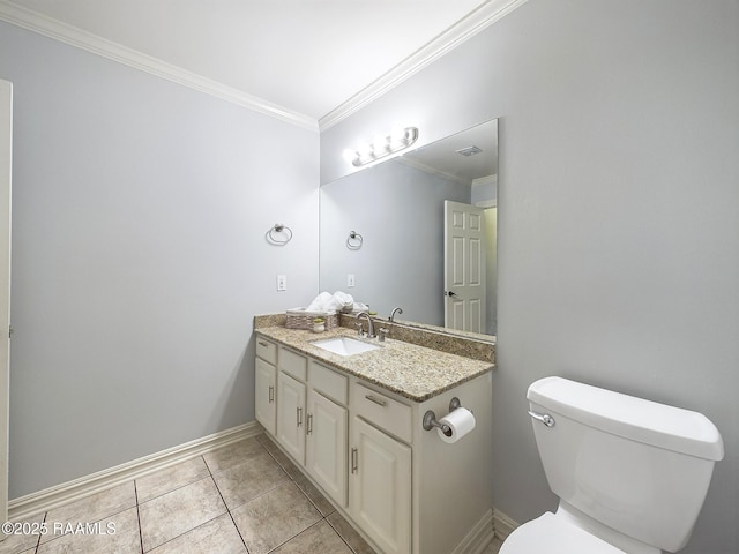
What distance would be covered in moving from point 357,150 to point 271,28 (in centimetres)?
82

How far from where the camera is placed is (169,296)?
1.85m

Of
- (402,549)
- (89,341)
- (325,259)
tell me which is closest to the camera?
(402,549)

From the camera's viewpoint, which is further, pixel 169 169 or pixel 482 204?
pixel 169 169

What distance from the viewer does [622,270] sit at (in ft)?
3.52

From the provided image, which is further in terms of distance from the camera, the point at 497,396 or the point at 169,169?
the point at 169,169

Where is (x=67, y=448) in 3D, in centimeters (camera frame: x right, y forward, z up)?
(-158, 157, -90)

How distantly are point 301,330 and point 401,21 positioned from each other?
6.25 feet

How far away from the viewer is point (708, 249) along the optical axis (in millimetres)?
922

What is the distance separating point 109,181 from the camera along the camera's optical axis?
5.45 feet

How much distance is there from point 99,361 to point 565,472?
2.25 m

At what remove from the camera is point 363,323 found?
2.11 m

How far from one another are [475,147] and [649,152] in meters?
0.68

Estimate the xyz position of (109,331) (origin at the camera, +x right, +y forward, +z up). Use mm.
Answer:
(-1454, 1673, -306)

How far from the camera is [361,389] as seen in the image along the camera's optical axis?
128 cm

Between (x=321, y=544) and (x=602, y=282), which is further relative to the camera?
(x=321, y=544)

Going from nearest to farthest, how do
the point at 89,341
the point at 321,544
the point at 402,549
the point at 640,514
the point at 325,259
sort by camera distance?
the point at 640,514 < the point at 402,549 < the point at 321,544 < the point at 89,341 < the point at 325,259

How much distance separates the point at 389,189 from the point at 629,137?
1.26 metres

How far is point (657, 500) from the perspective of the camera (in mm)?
833

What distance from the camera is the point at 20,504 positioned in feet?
4.73

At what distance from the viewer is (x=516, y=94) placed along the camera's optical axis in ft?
4.38

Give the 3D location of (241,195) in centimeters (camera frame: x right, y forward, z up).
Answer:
(-90, 212, 58)

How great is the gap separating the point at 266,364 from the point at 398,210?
1.37 m
